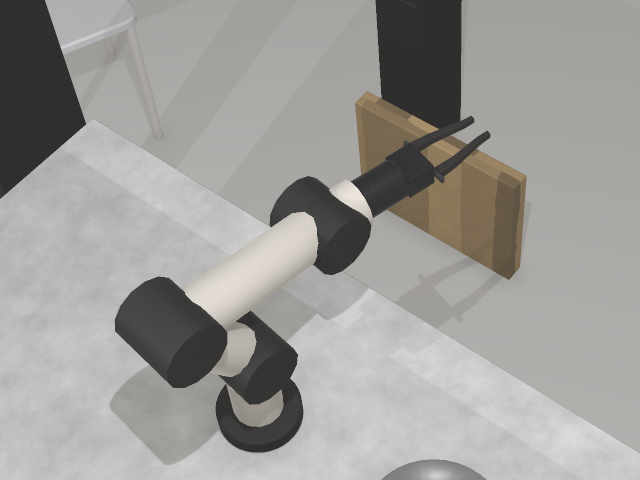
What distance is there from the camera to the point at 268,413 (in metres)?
2.029

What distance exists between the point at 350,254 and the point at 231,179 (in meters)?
1.605

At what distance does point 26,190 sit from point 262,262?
75.7cm

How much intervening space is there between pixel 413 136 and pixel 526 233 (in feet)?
1.503

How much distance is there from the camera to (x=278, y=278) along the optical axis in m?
1.866

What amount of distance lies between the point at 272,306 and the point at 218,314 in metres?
0.453

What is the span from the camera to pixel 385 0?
10.276ft

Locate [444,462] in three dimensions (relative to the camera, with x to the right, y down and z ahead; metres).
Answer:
(0.192, 0.343, 2.005)

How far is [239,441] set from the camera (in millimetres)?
2043

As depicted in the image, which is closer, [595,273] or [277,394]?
[277,394]

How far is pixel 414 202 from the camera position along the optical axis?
3.317 m

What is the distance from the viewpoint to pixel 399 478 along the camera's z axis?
200.0cm

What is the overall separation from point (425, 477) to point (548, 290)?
1.332 m

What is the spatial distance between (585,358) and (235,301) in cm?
153.1

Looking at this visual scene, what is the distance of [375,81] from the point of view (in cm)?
372.4

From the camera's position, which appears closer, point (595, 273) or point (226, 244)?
point (226, 244)

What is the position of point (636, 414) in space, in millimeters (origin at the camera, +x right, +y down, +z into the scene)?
(734, 405, 3021)

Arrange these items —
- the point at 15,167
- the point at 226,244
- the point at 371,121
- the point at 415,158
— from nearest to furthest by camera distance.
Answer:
1. the point at 415,158
2. the point at 226,244
3. the point at 15,167
4. the point at 371,121

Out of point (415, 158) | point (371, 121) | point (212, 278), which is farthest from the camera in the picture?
point (371, 121)

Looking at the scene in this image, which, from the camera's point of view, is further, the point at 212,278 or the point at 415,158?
the point at 415,158

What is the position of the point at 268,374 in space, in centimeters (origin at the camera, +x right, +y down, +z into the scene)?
(-7.6, 19.8, 191.6)

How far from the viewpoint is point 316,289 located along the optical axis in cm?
224.4

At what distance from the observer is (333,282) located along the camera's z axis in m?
2.250
